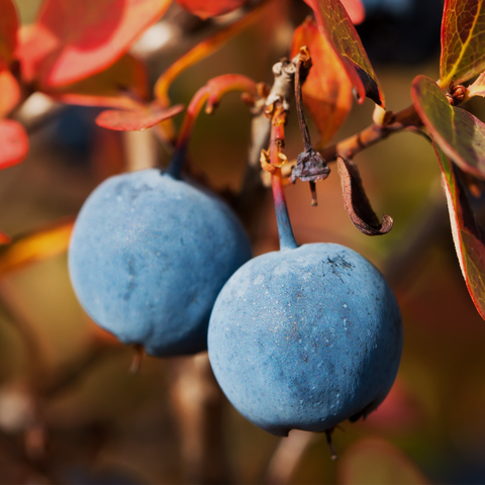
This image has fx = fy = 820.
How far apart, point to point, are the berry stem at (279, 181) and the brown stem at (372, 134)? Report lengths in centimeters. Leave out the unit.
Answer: 0.6
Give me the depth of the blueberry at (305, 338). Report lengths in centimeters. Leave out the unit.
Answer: 4.2
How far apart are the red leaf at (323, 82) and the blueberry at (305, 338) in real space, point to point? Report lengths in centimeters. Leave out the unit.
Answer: 1.7
